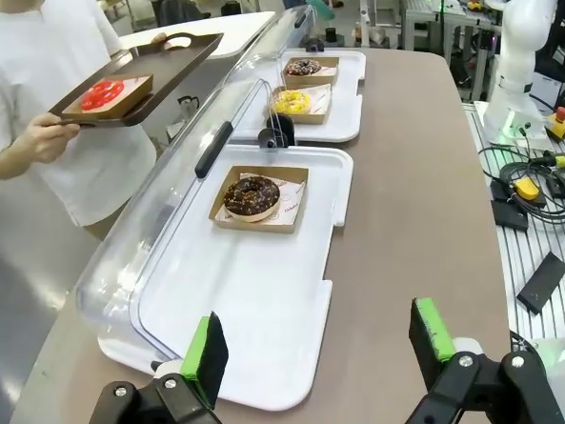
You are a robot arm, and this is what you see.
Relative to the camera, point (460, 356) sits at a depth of 9.7 centimetres.
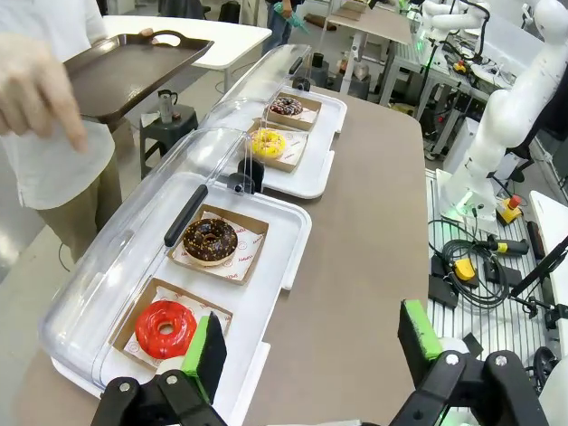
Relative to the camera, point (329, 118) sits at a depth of 89.2 centimetres.
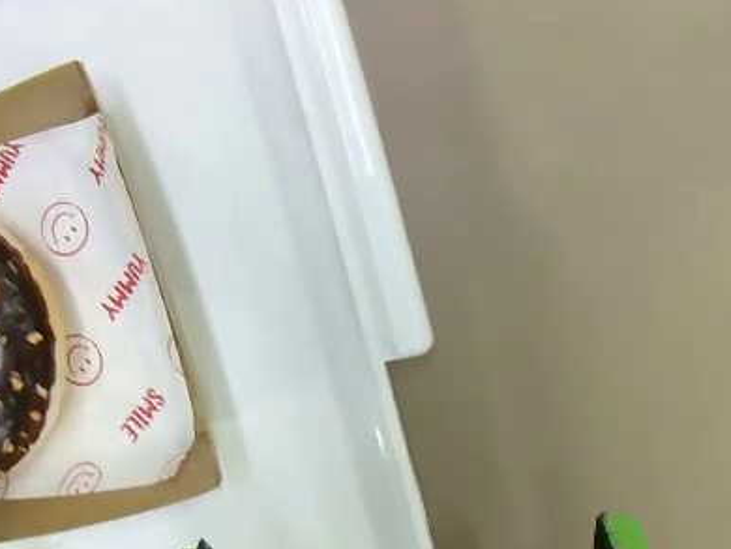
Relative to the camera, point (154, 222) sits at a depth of 20.6 centimetres.
